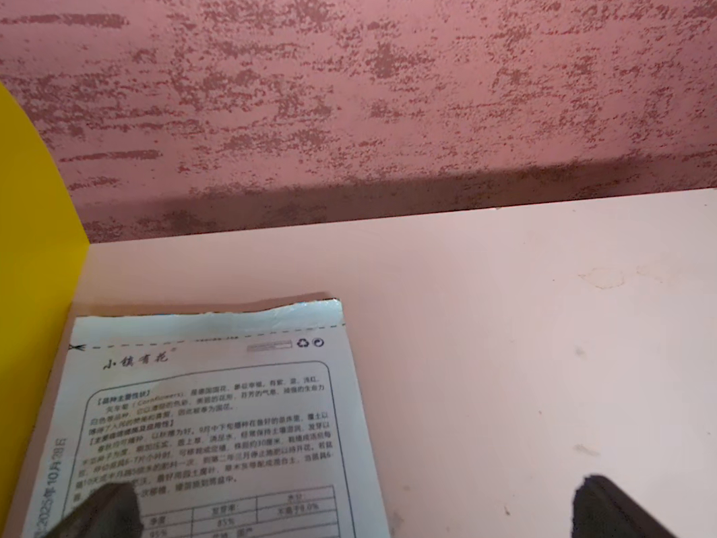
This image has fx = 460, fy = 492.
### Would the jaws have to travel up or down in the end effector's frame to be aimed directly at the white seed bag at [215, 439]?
Down

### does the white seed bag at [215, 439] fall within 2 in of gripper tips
No

